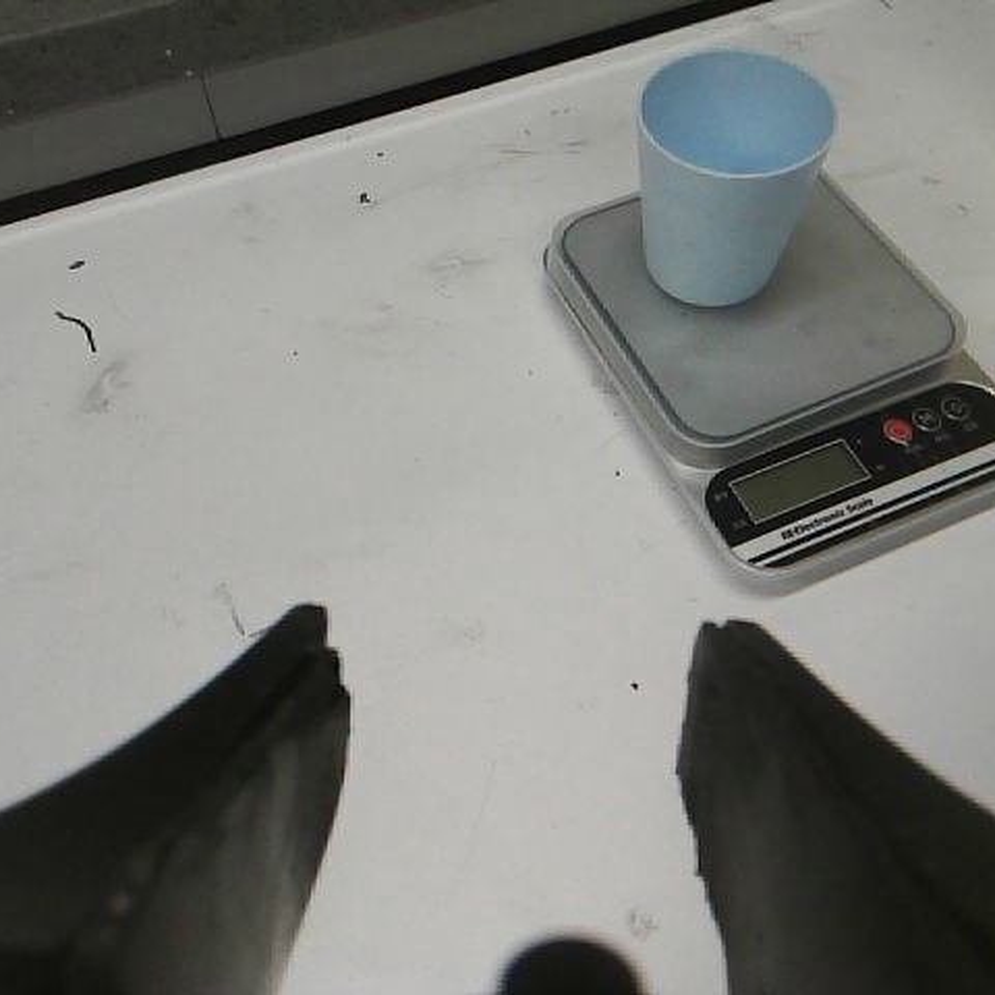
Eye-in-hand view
Planning a pinch grasp: is the cup seen at (734,125) narrower than the 3 cm finger gap? Answer yes or no.
Answer: No
